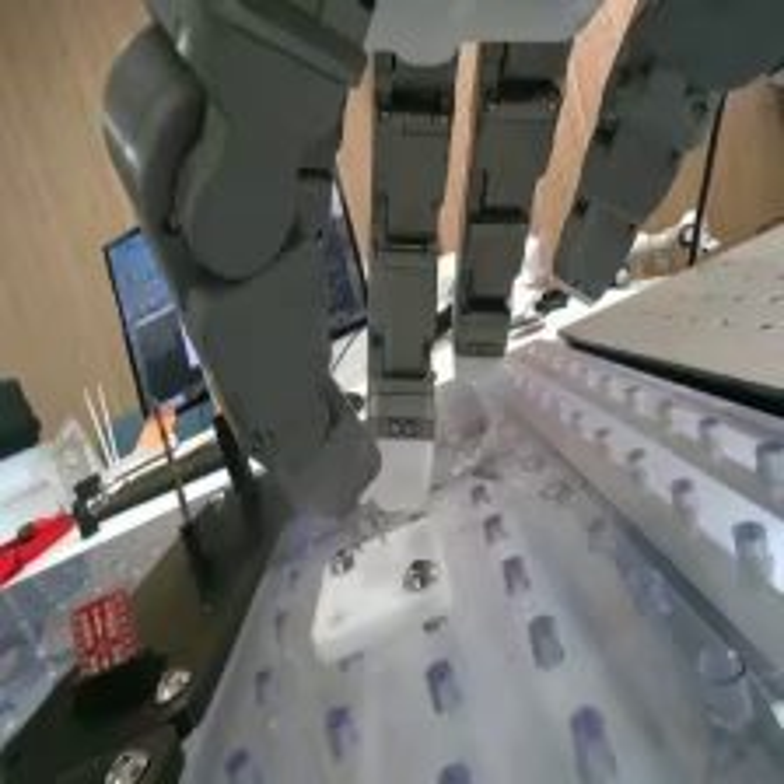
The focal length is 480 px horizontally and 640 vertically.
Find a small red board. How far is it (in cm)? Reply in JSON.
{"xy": [103, 635], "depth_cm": 14.7}
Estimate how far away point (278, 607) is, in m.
0.17
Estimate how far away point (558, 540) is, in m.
0.13
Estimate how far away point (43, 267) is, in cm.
264.6
